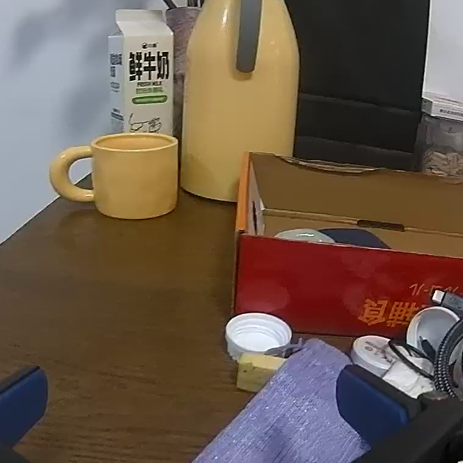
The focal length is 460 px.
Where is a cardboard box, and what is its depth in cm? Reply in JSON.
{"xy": [460, 236], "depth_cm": 48.1}
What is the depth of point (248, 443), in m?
0.202
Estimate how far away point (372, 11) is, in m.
0.534
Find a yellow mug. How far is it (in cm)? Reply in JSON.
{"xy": [132, 167], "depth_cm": 45.9}
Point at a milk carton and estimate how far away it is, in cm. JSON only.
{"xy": [139, 52], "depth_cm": 55.8}
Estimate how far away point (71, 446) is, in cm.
21.4
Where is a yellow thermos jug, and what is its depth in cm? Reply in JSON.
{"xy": [244, 57], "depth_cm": 44.6}
